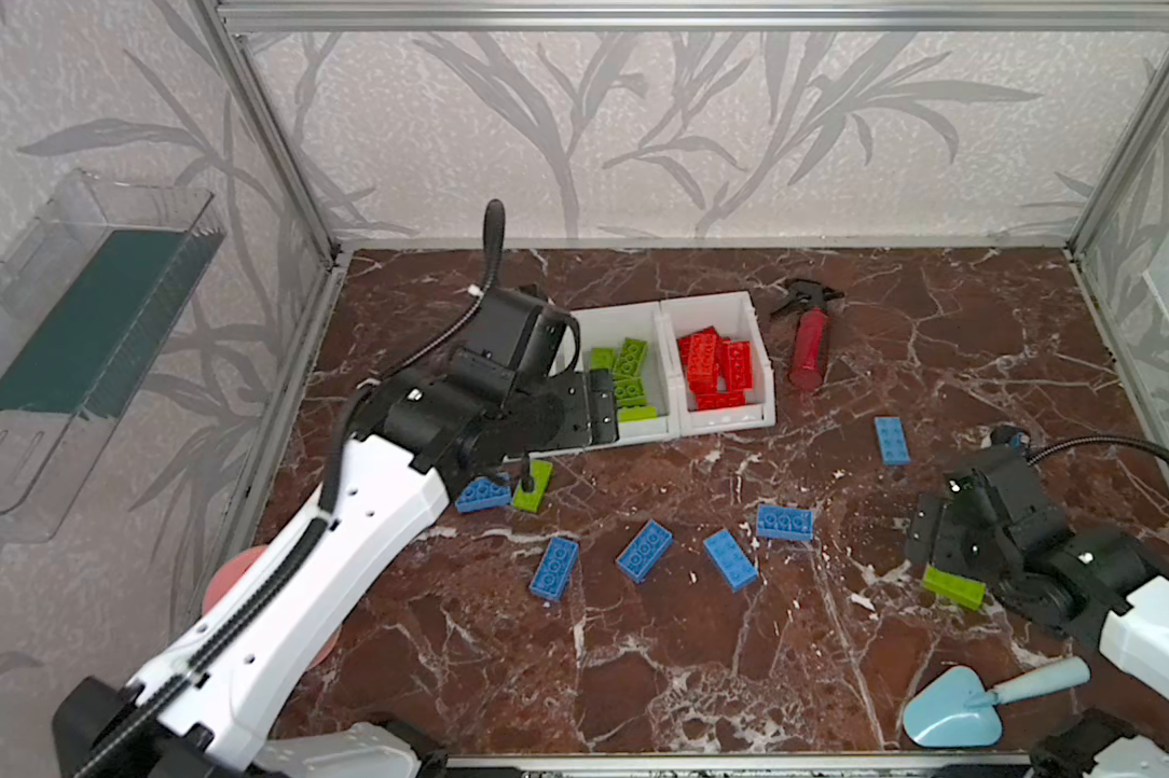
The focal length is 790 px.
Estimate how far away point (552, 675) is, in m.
0.833
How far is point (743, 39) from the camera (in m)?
1.013
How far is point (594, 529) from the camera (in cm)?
93.5
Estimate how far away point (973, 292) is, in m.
1.181
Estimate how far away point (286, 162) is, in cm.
110.5
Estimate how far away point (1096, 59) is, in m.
1.037
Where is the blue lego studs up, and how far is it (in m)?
(733, 565), 0.893 m
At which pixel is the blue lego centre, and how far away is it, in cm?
(642, 554), 89.6 cm
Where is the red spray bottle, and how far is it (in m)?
(809, 367), 1.044 m
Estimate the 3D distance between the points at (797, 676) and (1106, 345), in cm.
66.6
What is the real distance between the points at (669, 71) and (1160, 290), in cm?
65.0
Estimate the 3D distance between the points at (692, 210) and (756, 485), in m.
0.455
